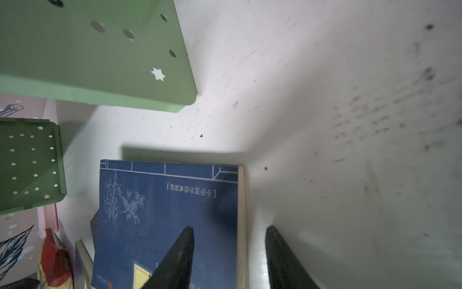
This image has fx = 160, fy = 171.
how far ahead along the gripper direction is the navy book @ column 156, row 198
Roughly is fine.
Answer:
4 cm
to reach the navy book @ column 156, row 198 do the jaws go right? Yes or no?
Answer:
No
